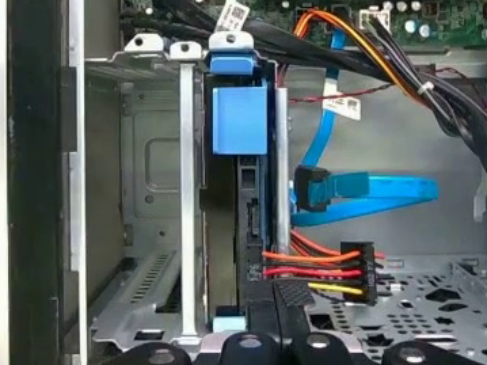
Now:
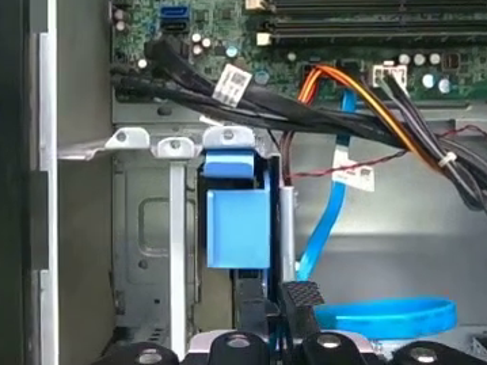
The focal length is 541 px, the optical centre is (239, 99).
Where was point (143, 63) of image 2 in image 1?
[149, 10]
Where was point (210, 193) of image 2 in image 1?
[215, 89]
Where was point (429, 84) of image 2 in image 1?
[411, 30]
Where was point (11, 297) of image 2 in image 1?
[45, 173]
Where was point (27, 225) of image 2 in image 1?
[59, 112]
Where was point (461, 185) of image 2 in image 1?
[438, 110]
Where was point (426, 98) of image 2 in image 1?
[408, 43]
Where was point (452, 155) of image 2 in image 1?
[430, 84]
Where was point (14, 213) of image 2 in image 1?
[48, 100]
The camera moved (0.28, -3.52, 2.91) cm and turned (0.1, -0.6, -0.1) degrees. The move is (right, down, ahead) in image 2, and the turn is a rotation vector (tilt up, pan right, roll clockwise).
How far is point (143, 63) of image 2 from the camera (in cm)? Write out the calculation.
Match in image 1: (149, 10)
Lens distortion: small
Without the rotation = (149, 10) rotated by (-0.1, 0.6, 0.1) degrees = (155, 11)
Shift in y = 11 − 63 = -52 px
Pixels from centre = 11 − 99 = -88 px
Depth = (focal length × move down − pixels from centre × move ahead) / shift = (541 × (-3.52) − (-88) × 2.91) / (-52) = (-1904.32 − (-256.08)) / (-52) = -1648.24 / (-52) = 31.7 cm
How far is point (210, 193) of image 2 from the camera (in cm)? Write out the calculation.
Match in image 1: (215, 89)
Lens distortion: small
Without the rotation = (215, 89) rotated by (-0.1, 0.6, 0.1) degrees = (221, 90)
Shift in y = 90 − 193 = -103 px
Pixels from centre = 90 − 99 = -9 px
Depth = (focal length × move down − pixels from centre × move ahead) / shift = (541 × (-3.52) − (-9) × 2.91) / (-103) = (-1904.32 − (-26.19)) / (-103) = -1878.13 / (-103) = 18.2 cm
